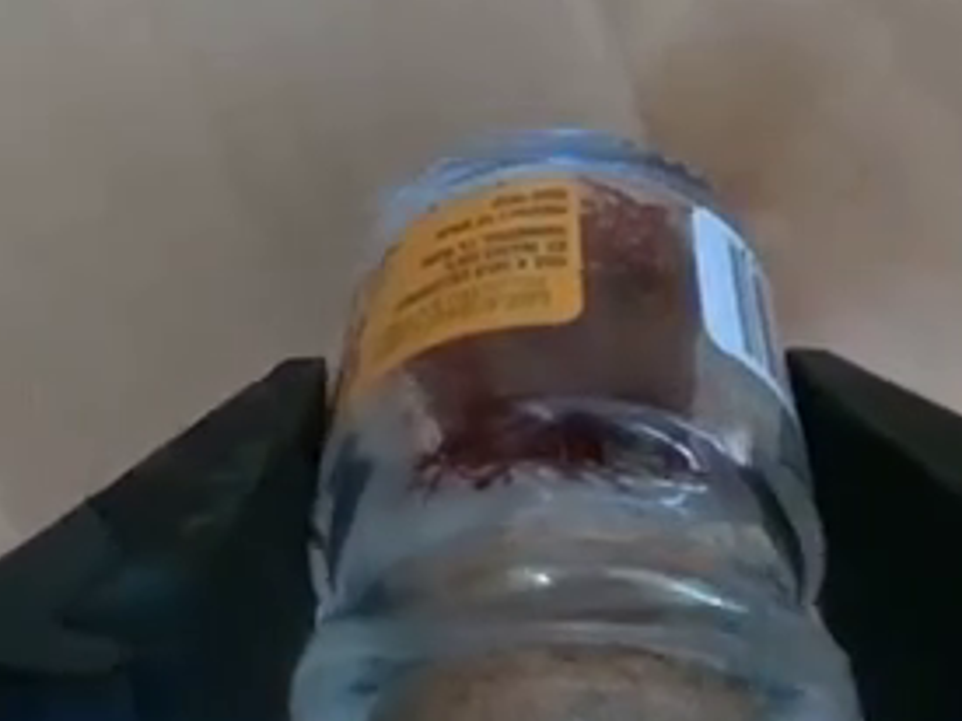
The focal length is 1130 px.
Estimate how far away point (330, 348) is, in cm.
13.4
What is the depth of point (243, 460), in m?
0.081
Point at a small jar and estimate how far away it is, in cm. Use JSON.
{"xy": [575, 694], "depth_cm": 7.1}
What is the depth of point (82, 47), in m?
0.127
